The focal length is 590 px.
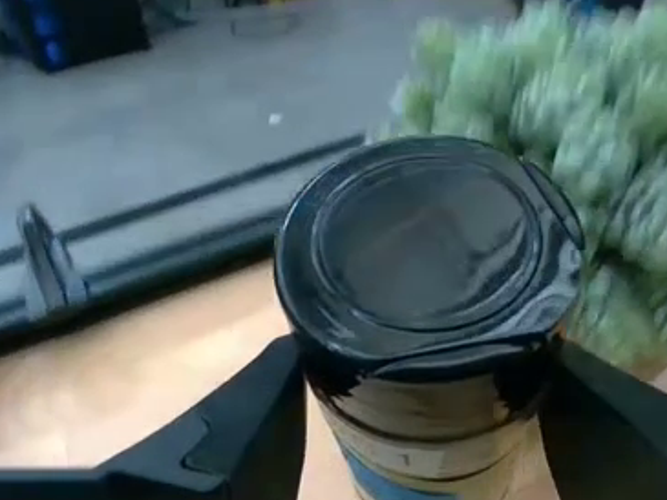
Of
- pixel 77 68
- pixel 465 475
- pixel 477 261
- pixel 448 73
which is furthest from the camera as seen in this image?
pixel 77 68

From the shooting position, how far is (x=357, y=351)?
0.070 m

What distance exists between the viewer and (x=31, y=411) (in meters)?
0.237

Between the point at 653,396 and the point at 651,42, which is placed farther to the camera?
the point at 651,42

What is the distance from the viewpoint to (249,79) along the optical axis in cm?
225.7

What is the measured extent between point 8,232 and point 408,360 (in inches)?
73.23

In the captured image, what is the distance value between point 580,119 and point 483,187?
81mm

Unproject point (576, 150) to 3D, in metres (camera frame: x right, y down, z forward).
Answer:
(0.060, -0.024, 0.144)

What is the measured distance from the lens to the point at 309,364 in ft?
0.276

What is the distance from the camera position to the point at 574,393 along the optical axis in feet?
0.271

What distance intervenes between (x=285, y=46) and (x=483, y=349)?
254.3cm

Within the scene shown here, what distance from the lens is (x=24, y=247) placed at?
0.861ft

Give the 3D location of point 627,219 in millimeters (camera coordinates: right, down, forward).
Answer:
(74, -8, 147)

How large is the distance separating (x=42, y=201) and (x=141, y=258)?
1678mm

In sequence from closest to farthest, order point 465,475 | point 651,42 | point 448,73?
point 465,475, point 651,42, point 448,73

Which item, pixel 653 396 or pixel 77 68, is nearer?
pixel 653 396

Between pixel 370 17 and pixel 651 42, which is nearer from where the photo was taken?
pixel 651 42

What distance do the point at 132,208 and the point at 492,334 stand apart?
1.755m

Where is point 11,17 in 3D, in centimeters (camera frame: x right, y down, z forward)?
(-118.1, -85.6, 222.0)

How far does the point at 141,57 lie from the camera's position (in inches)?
96.75

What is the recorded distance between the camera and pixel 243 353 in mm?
255

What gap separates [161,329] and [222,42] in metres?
2.458

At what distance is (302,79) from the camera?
7.332 ft
